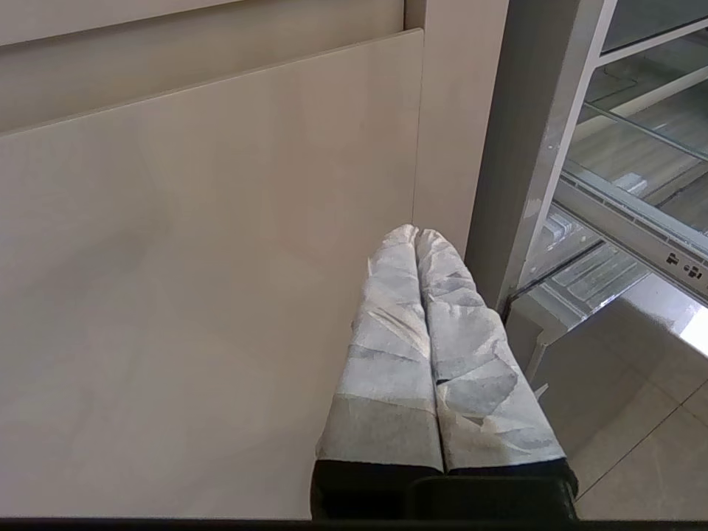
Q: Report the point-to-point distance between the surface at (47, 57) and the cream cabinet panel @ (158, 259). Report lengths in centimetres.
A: ~9.2 cm
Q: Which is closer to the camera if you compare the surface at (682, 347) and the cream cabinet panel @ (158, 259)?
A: The cream cabinet panel @ (158, 259), it seems.
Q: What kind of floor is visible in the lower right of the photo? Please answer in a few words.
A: A glossy tiled floor
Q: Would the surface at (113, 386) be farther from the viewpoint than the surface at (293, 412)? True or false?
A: False
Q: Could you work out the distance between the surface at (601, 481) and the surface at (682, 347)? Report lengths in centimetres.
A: approx 45.8 cm
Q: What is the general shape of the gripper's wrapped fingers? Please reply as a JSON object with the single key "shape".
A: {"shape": "long and tapered"}
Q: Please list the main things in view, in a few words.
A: Gripper fingers, pale cabinet front, open appliance with shelves, floor
